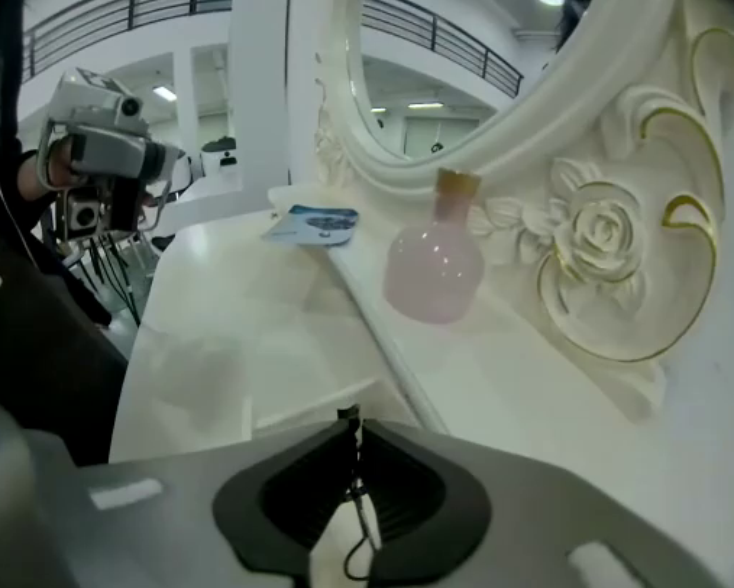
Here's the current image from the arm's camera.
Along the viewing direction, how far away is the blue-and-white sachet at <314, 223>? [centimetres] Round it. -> 30cm
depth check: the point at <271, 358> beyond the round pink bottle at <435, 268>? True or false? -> true
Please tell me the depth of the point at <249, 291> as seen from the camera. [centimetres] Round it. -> 32cm
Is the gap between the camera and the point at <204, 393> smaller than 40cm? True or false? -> true
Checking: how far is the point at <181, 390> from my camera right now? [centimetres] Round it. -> 18cm
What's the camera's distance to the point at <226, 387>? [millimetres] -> 194mm
